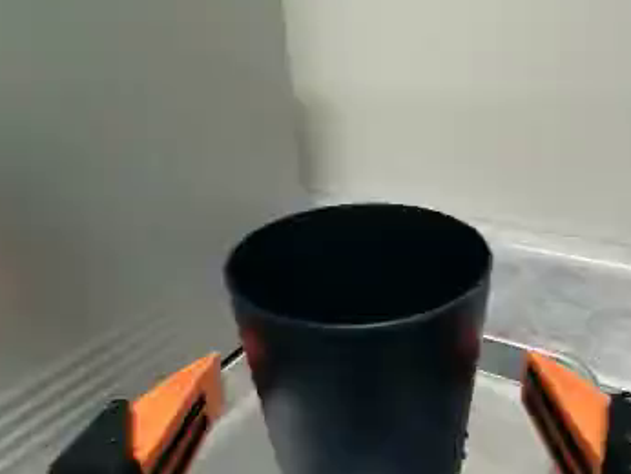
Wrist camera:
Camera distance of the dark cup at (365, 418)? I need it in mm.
About 119 mm
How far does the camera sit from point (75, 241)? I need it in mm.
About 219 mm
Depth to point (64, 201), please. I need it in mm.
About 212 mm
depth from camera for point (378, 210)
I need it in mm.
About 177 mm
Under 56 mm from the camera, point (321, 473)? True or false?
False
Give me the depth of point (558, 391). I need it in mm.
About 112 mm
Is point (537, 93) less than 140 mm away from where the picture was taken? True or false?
False
